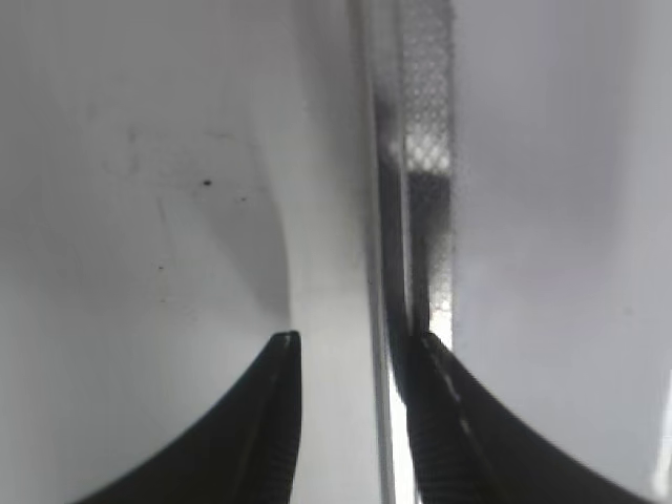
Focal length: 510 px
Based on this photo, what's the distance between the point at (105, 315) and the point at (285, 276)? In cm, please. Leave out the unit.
5
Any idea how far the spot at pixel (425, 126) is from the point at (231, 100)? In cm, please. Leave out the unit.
4
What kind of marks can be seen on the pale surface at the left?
Small dark specks and faint smudges
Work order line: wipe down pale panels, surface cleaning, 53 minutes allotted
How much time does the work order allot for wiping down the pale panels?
The work order allots 53 minutes for wiping down the pale panels.
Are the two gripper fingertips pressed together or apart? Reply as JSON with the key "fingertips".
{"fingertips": "apart"}
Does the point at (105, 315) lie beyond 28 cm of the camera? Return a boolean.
False
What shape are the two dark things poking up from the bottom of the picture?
Tapered, with narrow blunt tips
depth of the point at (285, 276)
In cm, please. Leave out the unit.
13
